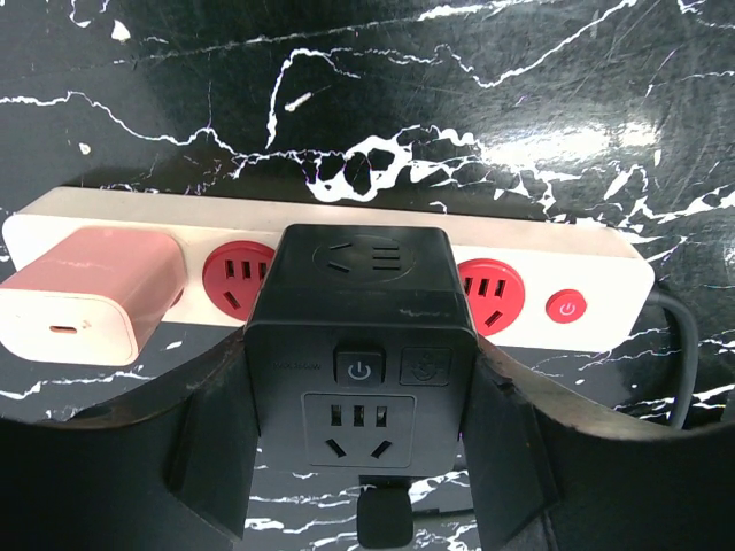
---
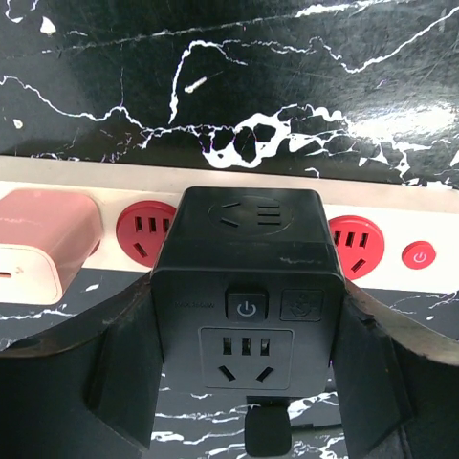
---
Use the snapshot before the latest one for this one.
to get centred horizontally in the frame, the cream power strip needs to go left.
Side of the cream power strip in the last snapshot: right.
